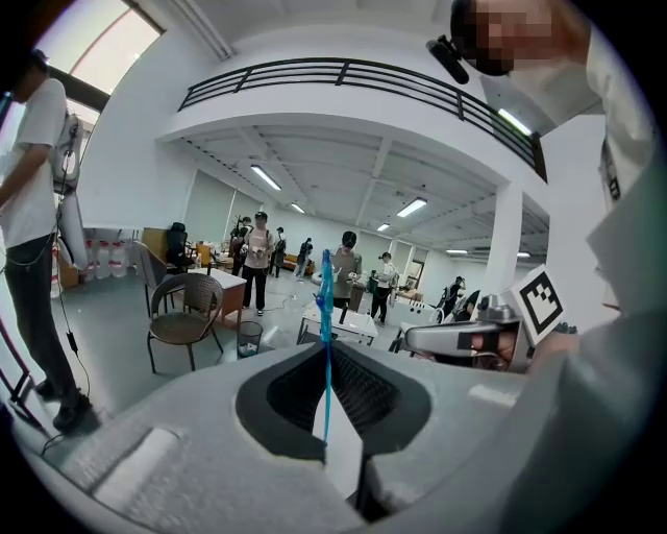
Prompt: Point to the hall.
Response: (256, 261)

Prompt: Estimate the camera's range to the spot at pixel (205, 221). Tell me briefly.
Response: Depth: 3.67m.

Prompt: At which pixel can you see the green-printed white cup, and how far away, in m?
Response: I can't tell, because I don't see any green-printed white cup.

